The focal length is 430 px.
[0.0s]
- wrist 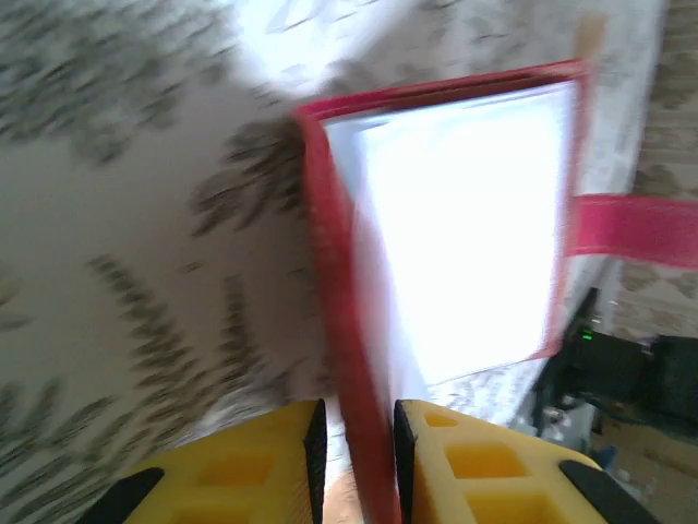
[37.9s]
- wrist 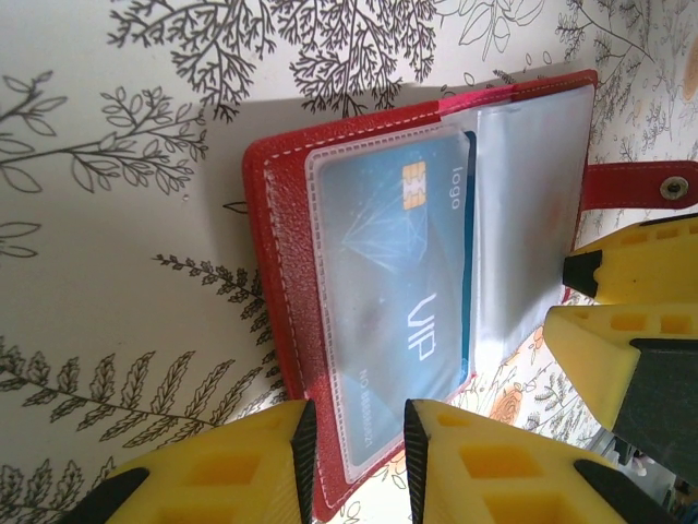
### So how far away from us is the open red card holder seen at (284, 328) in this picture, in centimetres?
8.9

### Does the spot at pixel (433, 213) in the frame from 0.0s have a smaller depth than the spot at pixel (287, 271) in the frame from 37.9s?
Nope.

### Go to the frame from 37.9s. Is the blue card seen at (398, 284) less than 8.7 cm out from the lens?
Nope.

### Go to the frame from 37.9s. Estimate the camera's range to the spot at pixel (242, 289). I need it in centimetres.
9.2

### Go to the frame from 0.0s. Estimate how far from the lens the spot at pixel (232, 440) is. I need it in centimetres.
7.1

